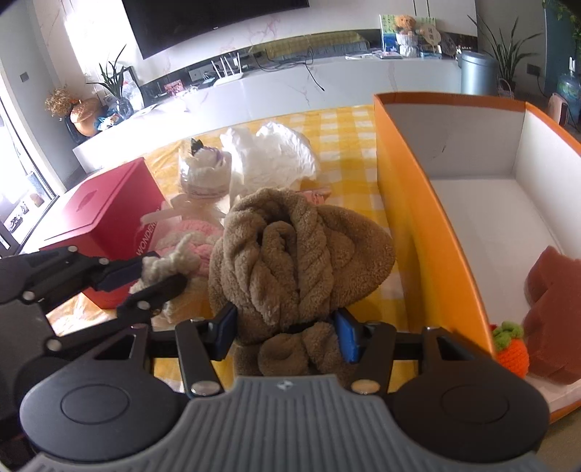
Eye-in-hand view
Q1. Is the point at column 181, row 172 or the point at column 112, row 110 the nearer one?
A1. the point at column 181, row 172

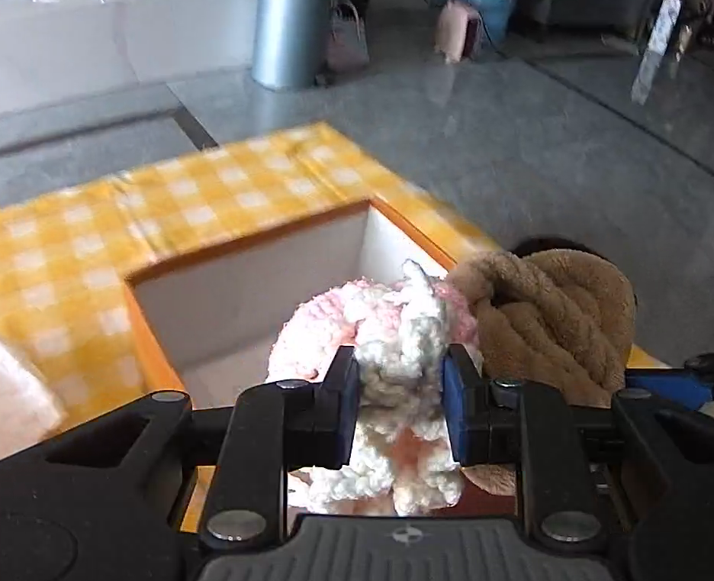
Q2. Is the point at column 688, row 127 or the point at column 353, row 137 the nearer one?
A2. the point at column 353, row 137

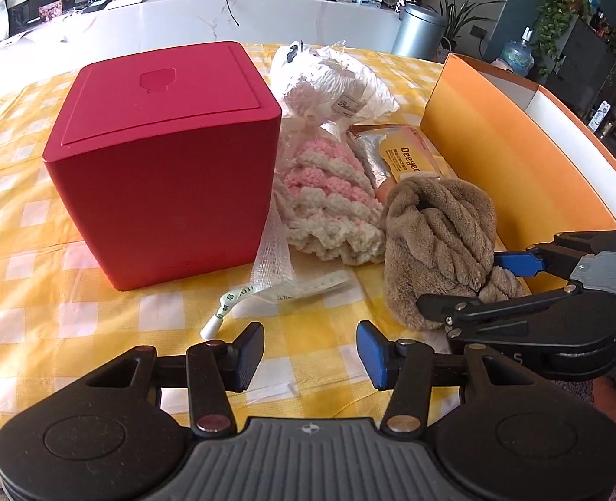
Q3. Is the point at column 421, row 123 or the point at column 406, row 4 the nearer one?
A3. the point at column 421, row 123

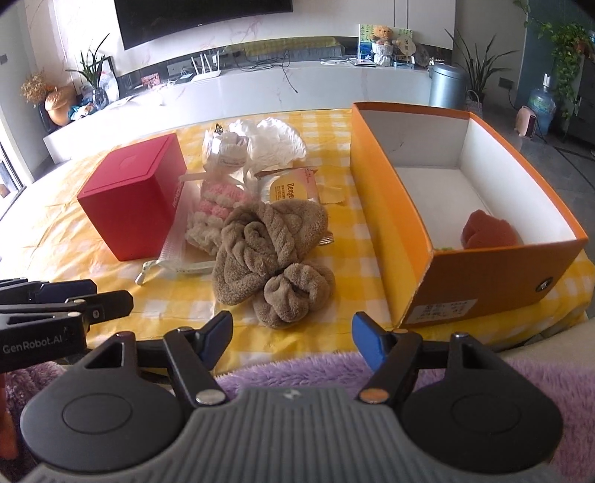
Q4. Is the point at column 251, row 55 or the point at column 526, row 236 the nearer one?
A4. the point at column 526, row 236

